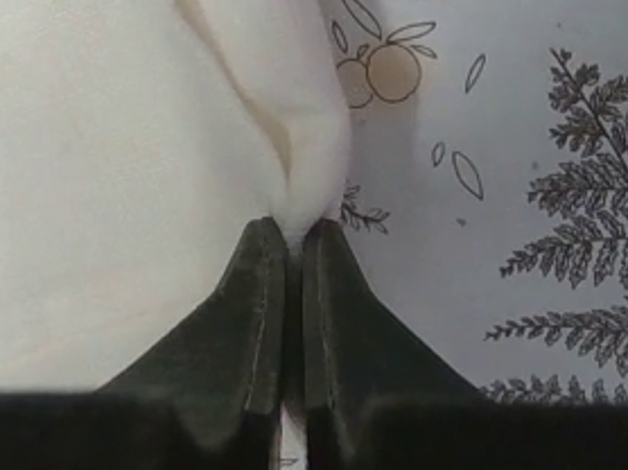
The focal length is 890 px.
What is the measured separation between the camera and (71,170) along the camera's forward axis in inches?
6.59

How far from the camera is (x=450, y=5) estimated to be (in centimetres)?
14.4

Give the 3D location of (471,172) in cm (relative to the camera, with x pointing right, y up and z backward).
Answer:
(2.7, 1.1, -15.4)

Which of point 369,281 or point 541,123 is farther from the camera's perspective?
point 369,281

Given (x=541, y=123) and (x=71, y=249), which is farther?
(x=71, y=249)

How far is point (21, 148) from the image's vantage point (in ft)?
0.554

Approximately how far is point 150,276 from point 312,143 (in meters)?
0.044

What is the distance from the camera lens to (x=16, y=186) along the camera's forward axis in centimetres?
17.2

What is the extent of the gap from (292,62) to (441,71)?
2.5cm

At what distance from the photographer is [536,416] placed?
3.4cm

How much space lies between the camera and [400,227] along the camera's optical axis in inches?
6.37

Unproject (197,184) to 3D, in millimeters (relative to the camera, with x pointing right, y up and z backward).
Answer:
(-21, 9, -160)

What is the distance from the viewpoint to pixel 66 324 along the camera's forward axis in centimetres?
18.0

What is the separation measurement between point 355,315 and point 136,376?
27mm

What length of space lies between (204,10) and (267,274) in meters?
0.055

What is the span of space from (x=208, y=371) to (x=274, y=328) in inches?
0.59

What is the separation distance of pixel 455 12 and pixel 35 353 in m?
0.108

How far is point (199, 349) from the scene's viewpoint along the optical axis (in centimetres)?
9.2

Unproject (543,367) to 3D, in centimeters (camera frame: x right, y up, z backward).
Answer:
(4.1, -2.3, -16.3)

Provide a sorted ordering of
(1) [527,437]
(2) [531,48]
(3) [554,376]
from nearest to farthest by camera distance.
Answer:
(1) [527,437] → (2) [531,48] → (3) [554,376]

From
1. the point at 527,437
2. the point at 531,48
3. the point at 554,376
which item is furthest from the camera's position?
the point at 554,376

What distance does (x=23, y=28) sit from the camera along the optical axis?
0.524 ft
